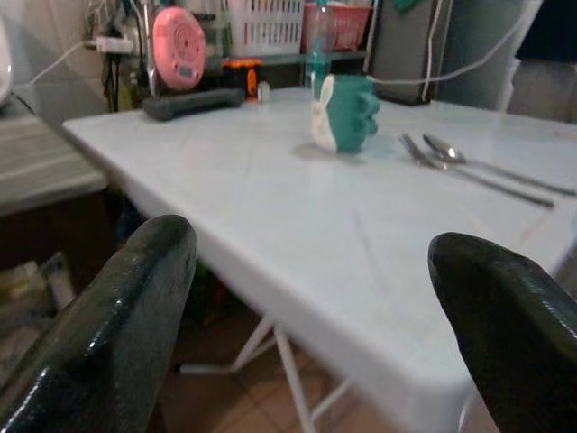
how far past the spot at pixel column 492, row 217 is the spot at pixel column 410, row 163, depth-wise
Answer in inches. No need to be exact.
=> 5 inches
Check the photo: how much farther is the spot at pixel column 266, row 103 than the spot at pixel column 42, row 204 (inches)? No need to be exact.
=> 16 inches
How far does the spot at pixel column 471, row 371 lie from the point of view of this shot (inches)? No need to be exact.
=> 3 inches
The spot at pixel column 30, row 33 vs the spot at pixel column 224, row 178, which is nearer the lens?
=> the spot at pixel column 224, row 178
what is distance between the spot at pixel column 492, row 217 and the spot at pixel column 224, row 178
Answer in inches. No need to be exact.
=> 11 inches
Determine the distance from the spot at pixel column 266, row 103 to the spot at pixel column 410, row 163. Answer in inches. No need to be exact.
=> 17 inches
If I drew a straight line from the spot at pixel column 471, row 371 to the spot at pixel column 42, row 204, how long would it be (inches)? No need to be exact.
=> 18 inches
